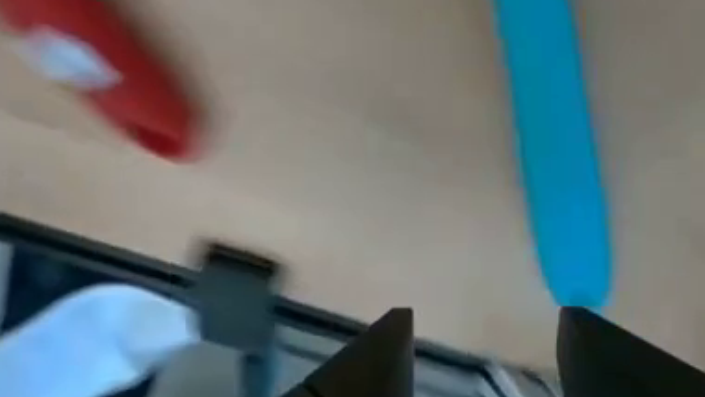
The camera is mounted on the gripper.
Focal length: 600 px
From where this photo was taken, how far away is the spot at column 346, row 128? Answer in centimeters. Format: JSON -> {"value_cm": 15.5}
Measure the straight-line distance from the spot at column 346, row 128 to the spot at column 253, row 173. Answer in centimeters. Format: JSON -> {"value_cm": 3.6}
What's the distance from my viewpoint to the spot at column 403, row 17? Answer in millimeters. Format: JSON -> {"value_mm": 127}
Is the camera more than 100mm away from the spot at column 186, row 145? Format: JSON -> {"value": true}
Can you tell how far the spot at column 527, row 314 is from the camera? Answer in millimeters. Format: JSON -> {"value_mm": 199}
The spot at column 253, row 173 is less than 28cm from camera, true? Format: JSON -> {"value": true}
